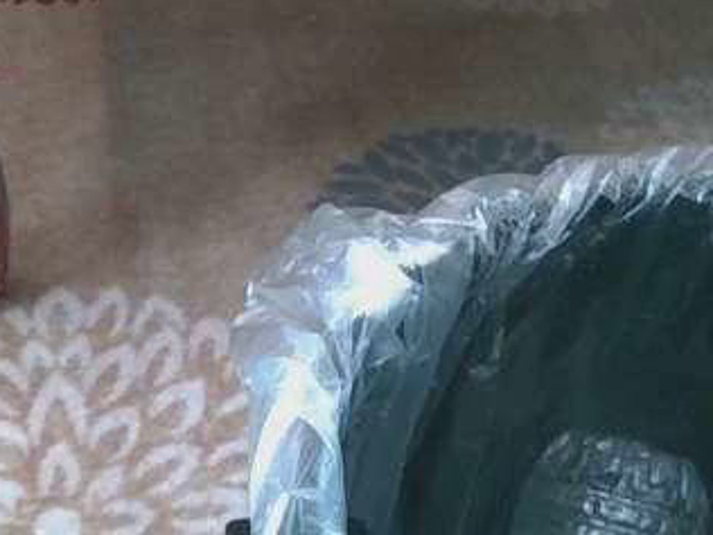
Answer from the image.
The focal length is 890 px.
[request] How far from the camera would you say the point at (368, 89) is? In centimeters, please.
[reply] 103.1
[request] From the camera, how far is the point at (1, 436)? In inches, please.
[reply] 24.5
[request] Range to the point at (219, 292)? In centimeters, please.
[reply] 76.1
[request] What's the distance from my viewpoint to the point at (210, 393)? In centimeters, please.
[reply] 67.9
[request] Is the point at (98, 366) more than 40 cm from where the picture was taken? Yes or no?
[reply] yes
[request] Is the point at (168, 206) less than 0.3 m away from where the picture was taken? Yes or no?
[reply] no
